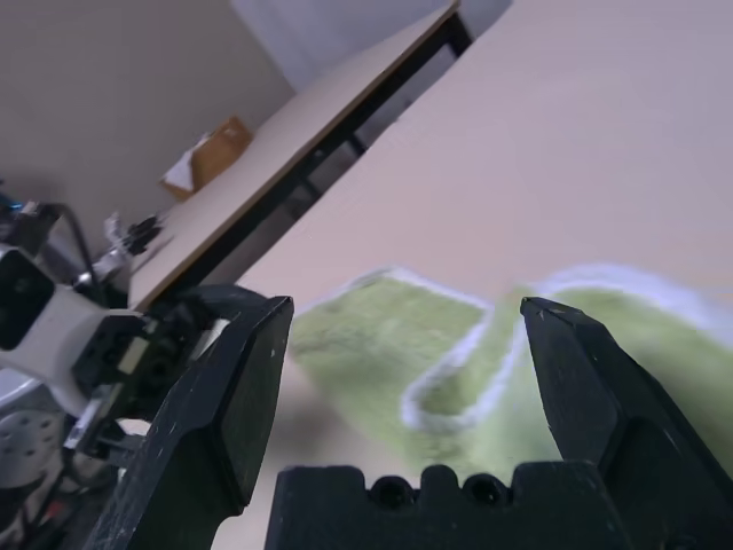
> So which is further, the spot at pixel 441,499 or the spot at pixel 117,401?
the spot at pixel 117,401
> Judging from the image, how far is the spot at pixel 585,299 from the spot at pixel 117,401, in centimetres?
about 25.4 centimetres
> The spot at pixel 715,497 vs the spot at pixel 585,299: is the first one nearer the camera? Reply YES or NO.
YES
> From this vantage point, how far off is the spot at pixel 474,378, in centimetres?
about 25.2 centimetres
